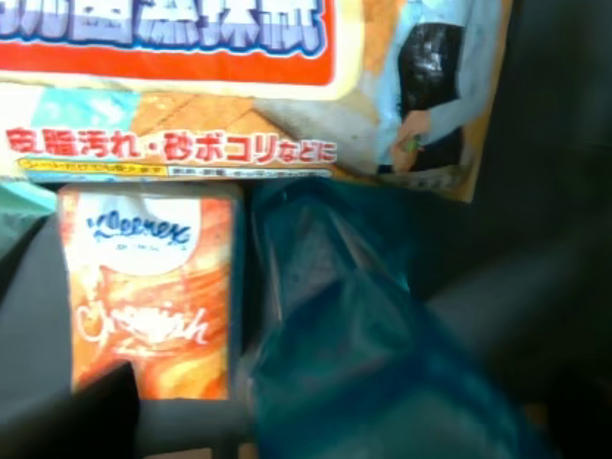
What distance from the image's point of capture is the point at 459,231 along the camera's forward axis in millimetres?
189

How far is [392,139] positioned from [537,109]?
0.080m

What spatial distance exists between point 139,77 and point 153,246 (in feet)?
0.183

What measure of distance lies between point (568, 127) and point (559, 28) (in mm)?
37

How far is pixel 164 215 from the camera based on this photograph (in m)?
0.152

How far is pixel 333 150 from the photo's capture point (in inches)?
5.23

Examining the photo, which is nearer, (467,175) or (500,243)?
(467,175)

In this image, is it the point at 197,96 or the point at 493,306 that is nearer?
the point at 197,96

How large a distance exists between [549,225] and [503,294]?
35 mm

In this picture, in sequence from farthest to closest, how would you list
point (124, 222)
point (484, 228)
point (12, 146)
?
point (484, 228)
point (124, 222)
point (12, 146)

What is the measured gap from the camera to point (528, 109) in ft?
0.582

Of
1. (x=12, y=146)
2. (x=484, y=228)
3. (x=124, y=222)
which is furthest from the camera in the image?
(x=484, y=228)

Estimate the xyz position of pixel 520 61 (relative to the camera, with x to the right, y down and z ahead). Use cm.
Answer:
(8.0, -6.3, 17.2)

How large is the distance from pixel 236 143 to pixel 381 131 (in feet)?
0.132

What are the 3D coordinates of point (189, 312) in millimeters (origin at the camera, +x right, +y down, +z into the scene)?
(-38, 27, 161)

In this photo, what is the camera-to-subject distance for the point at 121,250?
0.154m

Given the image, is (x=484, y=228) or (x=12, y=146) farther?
(x=484, y=228)

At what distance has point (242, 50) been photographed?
12.3 centimetres

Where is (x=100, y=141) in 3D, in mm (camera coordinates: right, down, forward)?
(-51, -22, 121)

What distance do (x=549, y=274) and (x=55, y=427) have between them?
0.616 ft

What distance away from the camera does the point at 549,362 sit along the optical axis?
20.6 cm

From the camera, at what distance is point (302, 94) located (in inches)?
4.97

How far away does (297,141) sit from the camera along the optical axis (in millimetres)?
129
